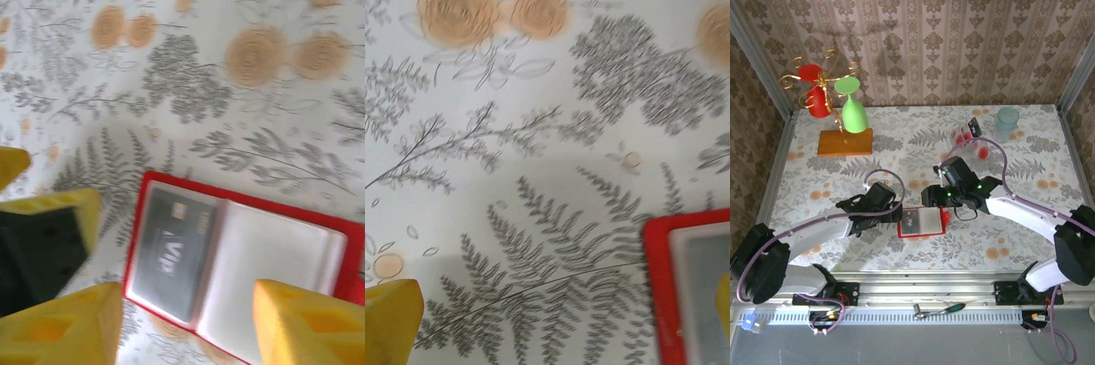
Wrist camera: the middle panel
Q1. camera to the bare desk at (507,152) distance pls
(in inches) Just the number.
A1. 5.7

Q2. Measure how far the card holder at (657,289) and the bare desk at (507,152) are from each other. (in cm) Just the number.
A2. 9.7

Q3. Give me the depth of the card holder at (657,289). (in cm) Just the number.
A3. 13.8

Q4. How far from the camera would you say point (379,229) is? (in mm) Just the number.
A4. 140

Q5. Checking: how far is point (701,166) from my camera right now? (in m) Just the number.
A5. 0.149

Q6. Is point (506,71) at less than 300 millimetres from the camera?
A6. yep

